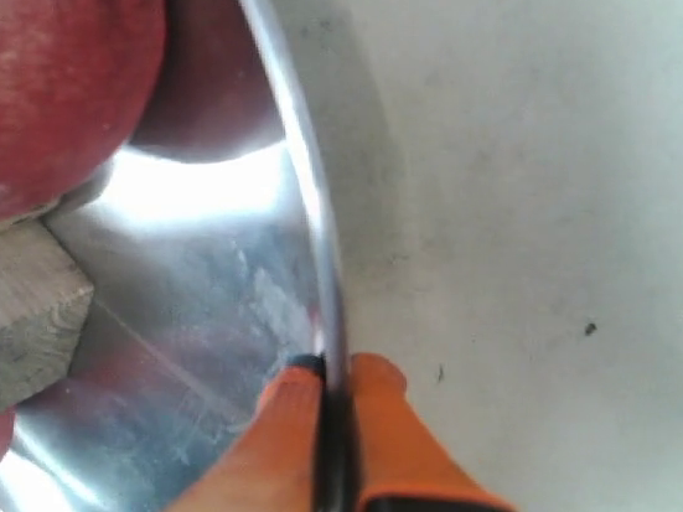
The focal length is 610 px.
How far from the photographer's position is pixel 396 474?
0.253ft

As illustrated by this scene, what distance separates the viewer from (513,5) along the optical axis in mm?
132

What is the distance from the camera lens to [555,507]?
14.7cm

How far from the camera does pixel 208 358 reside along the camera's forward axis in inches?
6.19

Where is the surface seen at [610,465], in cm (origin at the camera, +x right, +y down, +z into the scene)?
(6.0, 4.6, 13.8)

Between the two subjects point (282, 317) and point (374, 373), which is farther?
point (282, 317)

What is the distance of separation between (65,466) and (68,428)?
0.053 feet

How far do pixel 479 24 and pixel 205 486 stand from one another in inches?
4.42

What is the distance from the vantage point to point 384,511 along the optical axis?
0.07 meters

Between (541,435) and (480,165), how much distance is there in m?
0.07

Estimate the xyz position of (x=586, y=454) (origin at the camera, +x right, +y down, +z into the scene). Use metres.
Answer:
(0.055, 0.045, 0.140)

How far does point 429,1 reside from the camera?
0.14 m

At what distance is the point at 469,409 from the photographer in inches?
6.04

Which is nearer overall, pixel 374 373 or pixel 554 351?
pixel 374 373

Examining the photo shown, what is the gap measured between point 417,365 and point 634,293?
5.5cm

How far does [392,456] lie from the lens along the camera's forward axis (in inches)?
3.22

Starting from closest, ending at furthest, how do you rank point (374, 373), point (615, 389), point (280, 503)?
point (280, 503) → point (374, 373) → point (615, 389)
